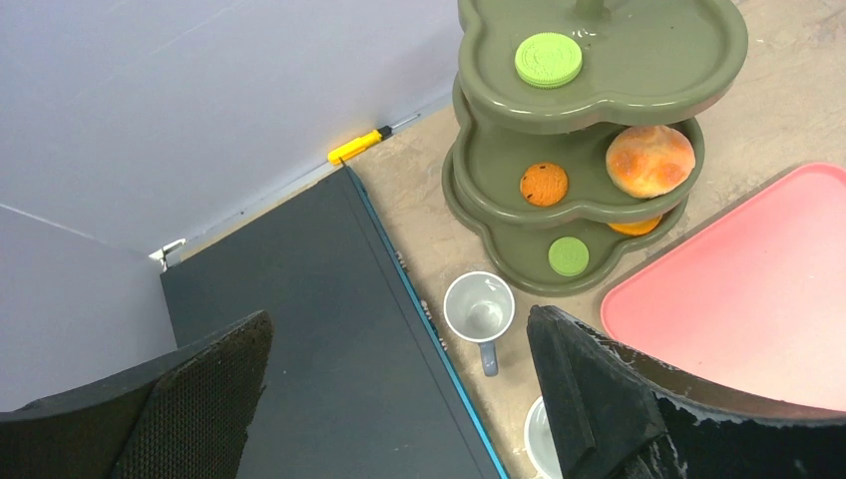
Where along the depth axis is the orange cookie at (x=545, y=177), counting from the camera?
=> 38.0 cm
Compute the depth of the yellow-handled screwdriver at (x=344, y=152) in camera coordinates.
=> 61.4 cm
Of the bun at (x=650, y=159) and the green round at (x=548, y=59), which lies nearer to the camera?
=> The green round
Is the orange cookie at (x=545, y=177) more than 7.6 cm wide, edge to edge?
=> No
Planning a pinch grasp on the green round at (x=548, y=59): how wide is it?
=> 4.3 cm
